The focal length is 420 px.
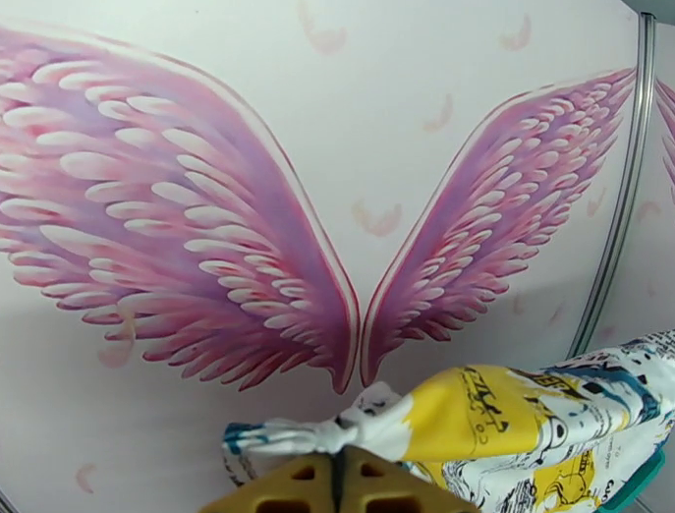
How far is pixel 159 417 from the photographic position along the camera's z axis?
44.3cm

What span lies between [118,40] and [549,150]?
0.571 metres

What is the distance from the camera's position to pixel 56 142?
0.285m

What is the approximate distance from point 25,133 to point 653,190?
975 millimetres

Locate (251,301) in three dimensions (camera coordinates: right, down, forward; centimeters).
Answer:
(-9.2, 4.8, 43.6)

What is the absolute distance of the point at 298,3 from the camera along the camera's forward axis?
328 mm

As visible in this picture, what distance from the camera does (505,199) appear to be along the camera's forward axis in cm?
54.0

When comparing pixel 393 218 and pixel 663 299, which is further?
pixel 663 299

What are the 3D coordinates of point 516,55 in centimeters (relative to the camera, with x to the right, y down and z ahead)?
(23.2, -26.1, 45.0)

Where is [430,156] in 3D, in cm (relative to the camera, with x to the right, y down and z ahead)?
(10.7, -11.4, 45.9)

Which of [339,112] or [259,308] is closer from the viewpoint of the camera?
[339,112]

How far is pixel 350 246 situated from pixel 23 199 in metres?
0.350

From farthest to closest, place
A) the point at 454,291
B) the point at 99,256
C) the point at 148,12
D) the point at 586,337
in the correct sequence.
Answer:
the point at 586,337 > the point at 454,291 > the point at 99,256 > the point at 148,12

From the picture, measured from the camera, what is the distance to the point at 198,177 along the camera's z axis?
0.360 metres

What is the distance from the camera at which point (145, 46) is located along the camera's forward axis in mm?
289

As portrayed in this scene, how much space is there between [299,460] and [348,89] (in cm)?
37.0

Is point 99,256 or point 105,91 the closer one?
point 105,91

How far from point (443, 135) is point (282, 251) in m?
0.226

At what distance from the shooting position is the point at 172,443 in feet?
1.533

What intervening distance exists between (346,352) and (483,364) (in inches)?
11.82

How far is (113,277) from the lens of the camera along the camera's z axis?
35.9 centimetres

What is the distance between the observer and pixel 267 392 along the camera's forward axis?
49.8cm

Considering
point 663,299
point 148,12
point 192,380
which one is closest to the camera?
point 148,12
